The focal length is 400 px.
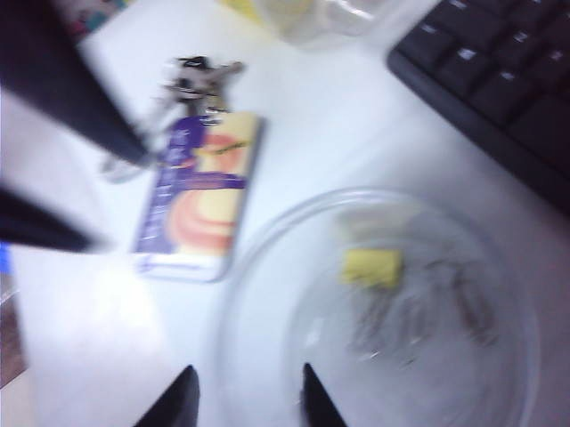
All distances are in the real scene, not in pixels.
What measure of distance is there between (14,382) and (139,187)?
20.2 cm

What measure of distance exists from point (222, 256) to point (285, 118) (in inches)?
3.75

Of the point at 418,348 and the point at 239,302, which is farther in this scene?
the point at 239,302

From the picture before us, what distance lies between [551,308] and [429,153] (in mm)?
89

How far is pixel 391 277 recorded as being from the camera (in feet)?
0.621

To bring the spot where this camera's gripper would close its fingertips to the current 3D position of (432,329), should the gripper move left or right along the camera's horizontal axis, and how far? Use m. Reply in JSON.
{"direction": "right", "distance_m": 0.070}

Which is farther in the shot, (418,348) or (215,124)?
(215,124)

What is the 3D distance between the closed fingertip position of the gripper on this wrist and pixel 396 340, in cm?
10.2

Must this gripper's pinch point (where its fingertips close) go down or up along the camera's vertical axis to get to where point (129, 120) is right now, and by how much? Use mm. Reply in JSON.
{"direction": "up", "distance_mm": 70}

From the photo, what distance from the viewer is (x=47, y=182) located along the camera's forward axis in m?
0.419

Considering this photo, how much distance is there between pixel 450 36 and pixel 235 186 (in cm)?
14.0

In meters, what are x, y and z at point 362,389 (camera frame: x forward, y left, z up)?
(0.176, -0.031, -0.077)

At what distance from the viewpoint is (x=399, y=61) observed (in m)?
0.220

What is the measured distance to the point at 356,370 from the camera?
18.0cm

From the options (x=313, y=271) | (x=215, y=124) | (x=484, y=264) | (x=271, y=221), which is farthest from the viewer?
(x=215, y=124)

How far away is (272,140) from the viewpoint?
25.2 centimetres

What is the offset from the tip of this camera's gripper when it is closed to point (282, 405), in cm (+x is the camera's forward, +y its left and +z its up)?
(9.1, -0.5, -5.2)

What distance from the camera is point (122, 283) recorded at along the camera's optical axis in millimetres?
329

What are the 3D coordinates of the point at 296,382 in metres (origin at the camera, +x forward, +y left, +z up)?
(0.189, -0.003, -0.079)

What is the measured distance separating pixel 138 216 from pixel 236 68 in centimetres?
12.4

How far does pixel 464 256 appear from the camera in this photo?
18.2cm

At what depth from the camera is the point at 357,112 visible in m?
0.236

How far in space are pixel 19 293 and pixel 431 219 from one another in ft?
1.209

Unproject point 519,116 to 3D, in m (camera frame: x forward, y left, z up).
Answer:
(0.178, -0.100, 0.042)

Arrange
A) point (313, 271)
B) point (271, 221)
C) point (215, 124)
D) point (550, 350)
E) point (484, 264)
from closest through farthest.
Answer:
point (550, 350) → point (484, 264) → point (313, 271) → point (271, 221) → point (215, 124)

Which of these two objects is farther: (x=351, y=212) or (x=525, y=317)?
(x=351, y=212)

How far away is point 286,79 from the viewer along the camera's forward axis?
268 millimetres
